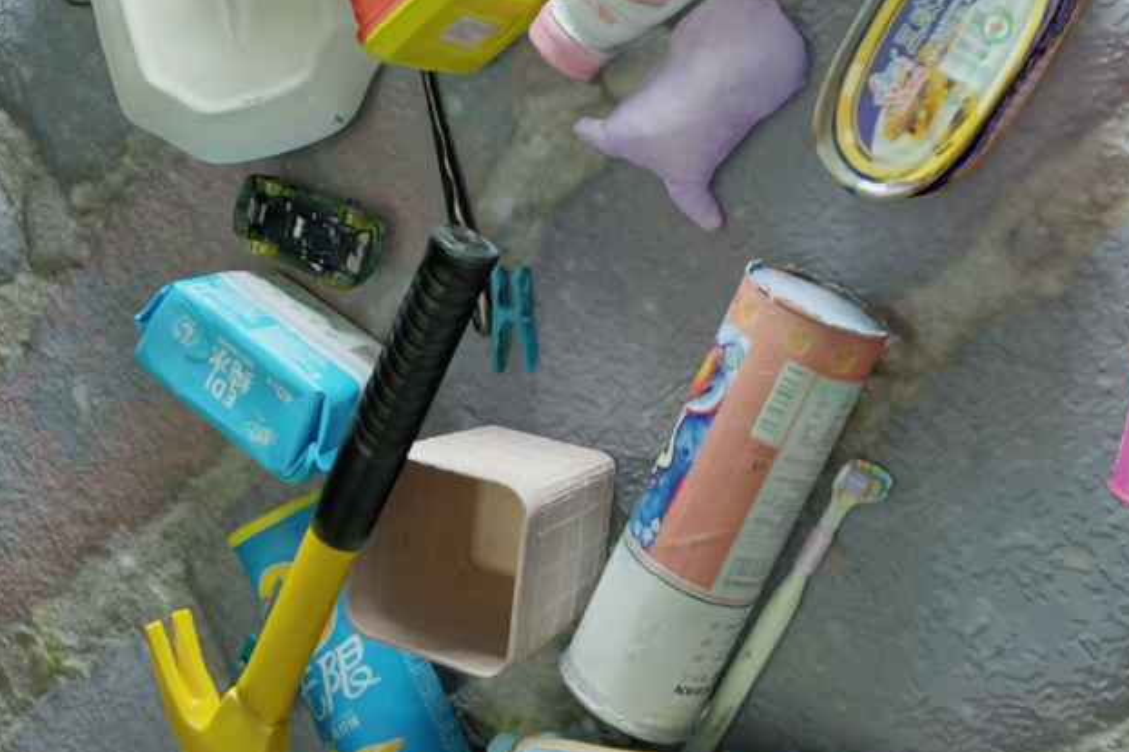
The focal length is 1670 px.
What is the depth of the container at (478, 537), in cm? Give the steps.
Opposite edges: (528, 433), (441, 664)
Real size across the view ≈ 11.8 cm
Apparent size = √((528 - 441)² + (664 - 433)²) = 247 px
Depth = focal length × real size / apparent size = 1670 × 11.8 / 247 = 79.8 cm
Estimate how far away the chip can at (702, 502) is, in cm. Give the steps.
Opposite edges: (827, 286), (614, 730)
Real size across the view ≈ 22.3 cm
Apparent size = √((827 - 614)² + (730 - 286)²) = 492 px
Depth = focal length × real size / apparent size = 1670 × 22.3 / 492 = 75.7 cm
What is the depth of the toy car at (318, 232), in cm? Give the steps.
Opposite edges: (236, 198), (379, 261)
Real size across the view ≈ 8.3 cm
Apparent size = √((379 - 236)² + (261 - 198)²) = 156 px
Depth = focal length × real size / apparent size = 1670 × 8.3 / 156 = 88.9 cm
